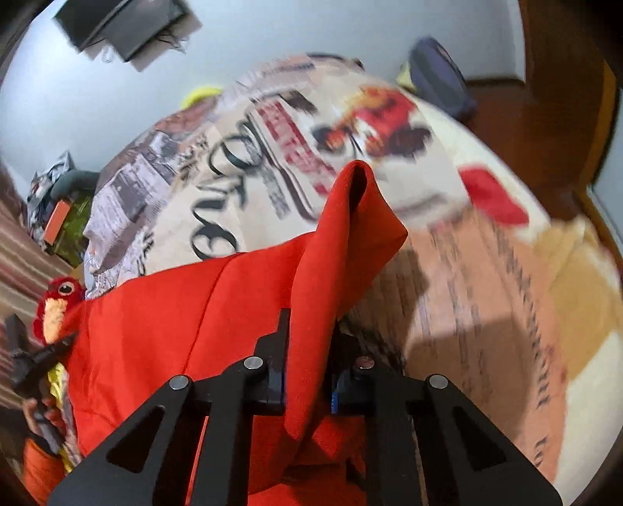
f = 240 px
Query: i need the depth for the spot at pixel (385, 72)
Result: Approximately 93.8 centimetres
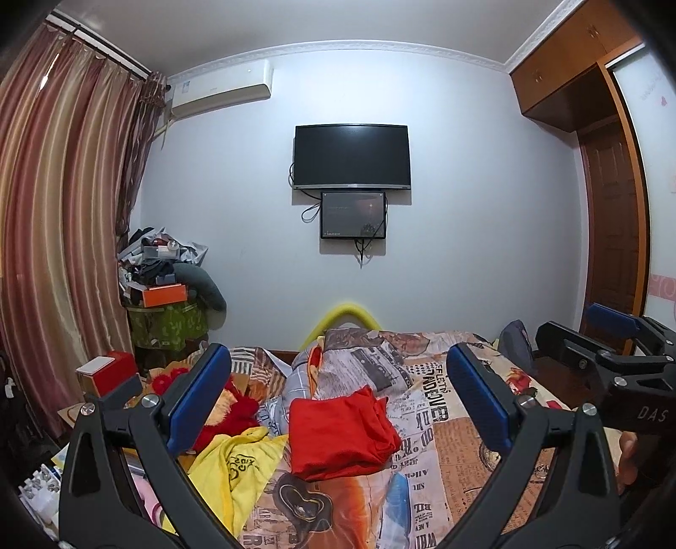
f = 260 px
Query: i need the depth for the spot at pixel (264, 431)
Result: Approximately 52.7 centimetres
